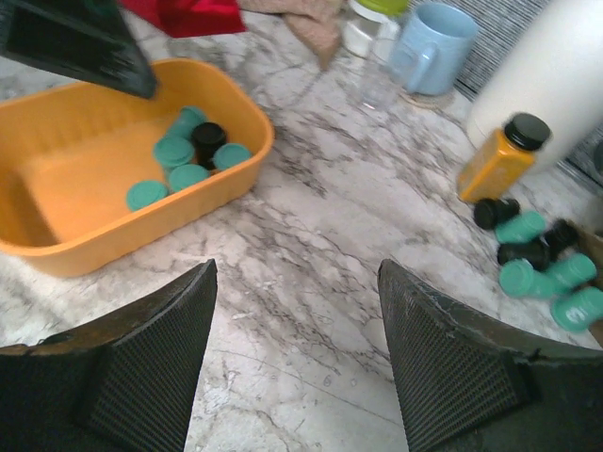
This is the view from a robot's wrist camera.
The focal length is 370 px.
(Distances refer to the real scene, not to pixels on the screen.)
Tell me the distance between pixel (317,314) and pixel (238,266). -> Roughly 8.3 cm in a straight line.
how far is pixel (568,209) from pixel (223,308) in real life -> Looks like 43.9 cm.
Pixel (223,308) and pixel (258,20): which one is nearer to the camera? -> Pixel (223,308).
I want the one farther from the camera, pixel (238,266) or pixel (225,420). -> Probably pixel (238,266).
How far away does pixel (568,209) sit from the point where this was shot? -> The depth is 46.2 cm.
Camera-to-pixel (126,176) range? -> Its depth is about 36.6 cm.
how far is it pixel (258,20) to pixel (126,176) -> Approximately 35.4 cm.
